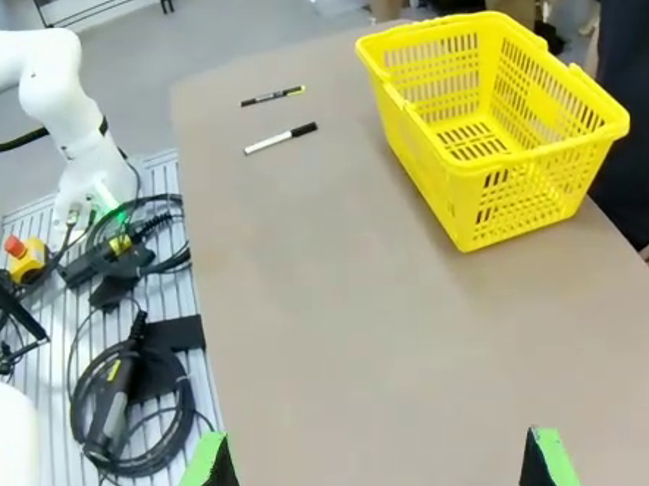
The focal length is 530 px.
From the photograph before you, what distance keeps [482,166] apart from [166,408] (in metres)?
0.584

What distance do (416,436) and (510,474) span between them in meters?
0.112

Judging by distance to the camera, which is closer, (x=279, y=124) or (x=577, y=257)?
(x=577, y=257)

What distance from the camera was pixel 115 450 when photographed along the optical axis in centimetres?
73.2

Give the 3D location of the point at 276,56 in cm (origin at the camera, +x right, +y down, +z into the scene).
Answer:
(-11.3, -42.5, 116.5)

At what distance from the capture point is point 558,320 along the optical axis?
613 mm

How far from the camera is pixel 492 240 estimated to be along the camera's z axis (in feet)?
2.248

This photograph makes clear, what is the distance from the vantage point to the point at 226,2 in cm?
373.5

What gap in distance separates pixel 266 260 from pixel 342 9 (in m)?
3.030

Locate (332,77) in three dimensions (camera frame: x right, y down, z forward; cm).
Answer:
(1.3, -34.2, 106.4)

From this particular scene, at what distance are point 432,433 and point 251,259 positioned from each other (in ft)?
1.179

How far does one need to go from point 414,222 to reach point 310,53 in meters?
0.583

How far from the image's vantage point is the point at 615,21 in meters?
0.740

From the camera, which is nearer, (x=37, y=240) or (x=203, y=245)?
(x=203, y=245)

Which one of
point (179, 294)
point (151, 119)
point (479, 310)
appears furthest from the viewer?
point (151, 119)

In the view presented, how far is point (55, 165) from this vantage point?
2694mm

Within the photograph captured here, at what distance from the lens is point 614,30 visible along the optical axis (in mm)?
752

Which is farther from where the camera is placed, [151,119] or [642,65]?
[151,119]

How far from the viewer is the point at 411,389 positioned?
58.8cm

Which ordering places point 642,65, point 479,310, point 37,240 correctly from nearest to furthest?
point 479,310, point 642,65, point 37,240

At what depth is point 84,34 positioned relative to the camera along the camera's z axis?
12.892ft

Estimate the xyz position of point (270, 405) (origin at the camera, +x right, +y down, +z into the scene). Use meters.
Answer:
(-0.065, 0.190, 0.603)

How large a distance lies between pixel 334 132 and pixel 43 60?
539 millimetres
